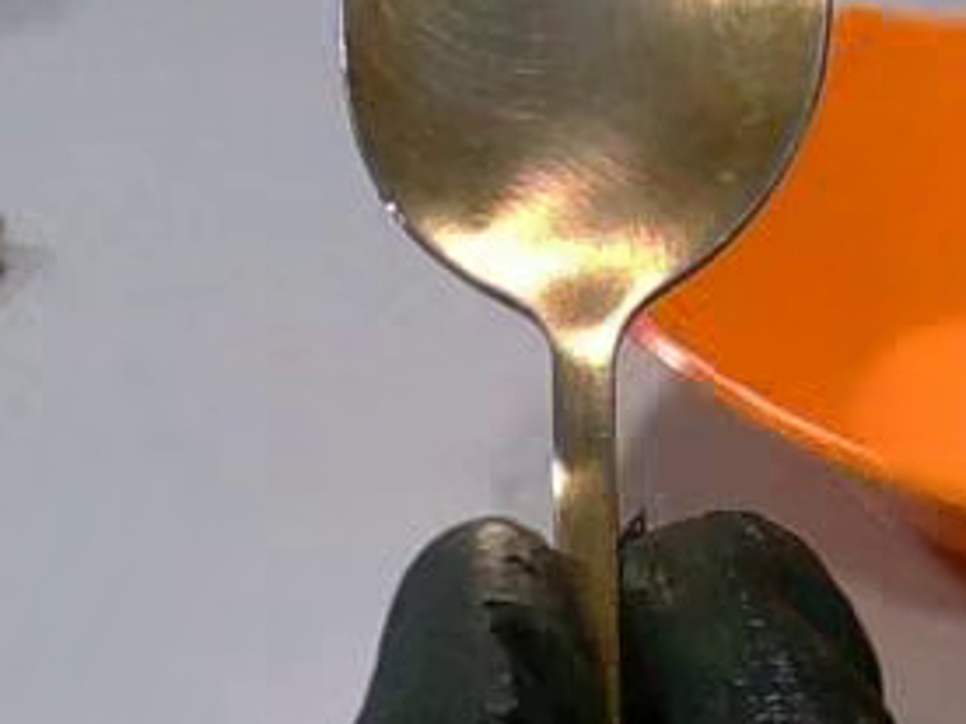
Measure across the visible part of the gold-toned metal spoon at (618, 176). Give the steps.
Actual size ~ 3.4 cm
Endpoints: (376, 176), (778, 176)
Size in the image = 778 - 376 = 402 px
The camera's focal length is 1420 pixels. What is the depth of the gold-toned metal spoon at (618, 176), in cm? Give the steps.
Depth = focal length * actual size / size in the image = 1420 * 3.4 / 402 = 12.0 cm
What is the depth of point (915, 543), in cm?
26.4
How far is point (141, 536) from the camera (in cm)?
27.9
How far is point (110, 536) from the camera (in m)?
0.28
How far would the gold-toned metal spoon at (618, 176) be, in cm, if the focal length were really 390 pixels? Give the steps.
Depth = focal length * actual size / size in the image = 390 * 3.4 / 402 = 3.3 cm
